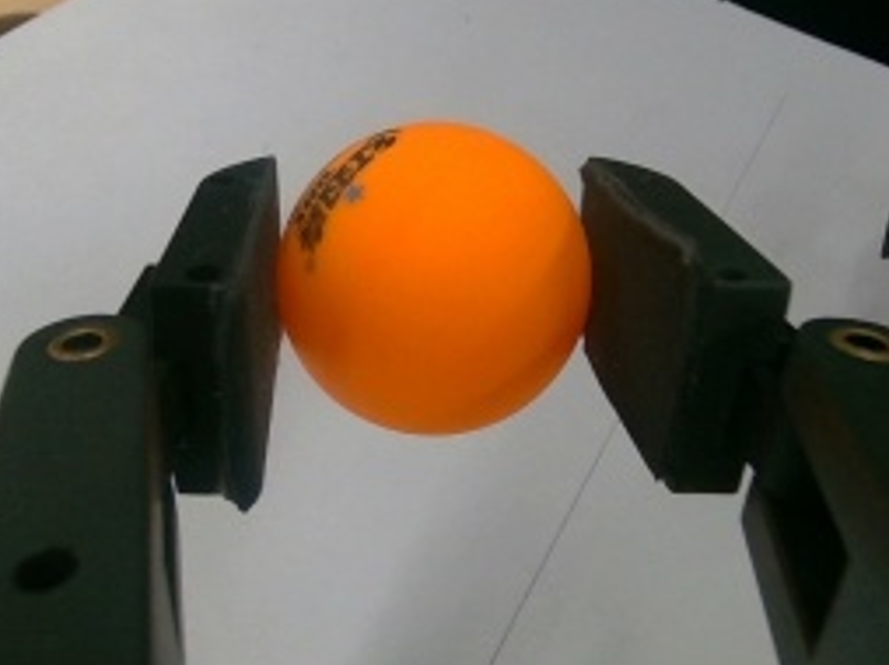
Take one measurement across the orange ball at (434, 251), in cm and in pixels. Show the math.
True span ≈ 4.4 cm
Endpoints: (434, 124), (434, 432)
Span in pixels = 432 - 124 = 308 px
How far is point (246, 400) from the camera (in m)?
0.09
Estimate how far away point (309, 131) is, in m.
0.32
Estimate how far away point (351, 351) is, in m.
0.10
